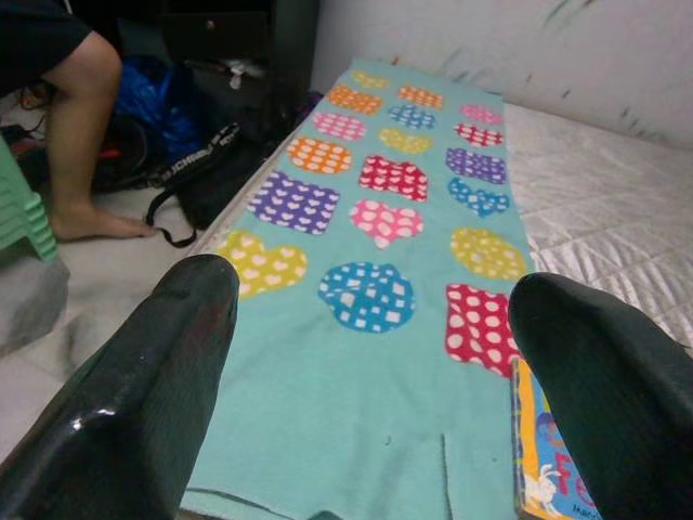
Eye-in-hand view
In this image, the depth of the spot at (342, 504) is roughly 14.8 in.
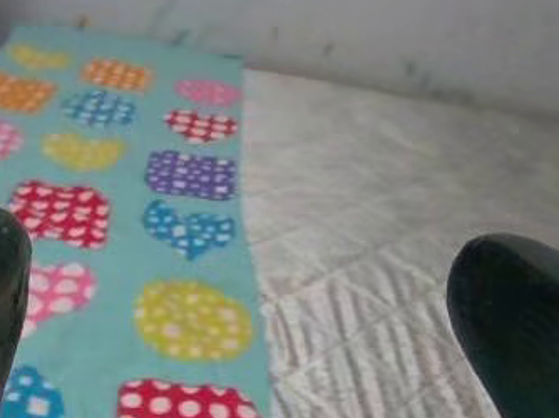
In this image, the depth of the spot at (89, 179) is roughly 36.4 in.
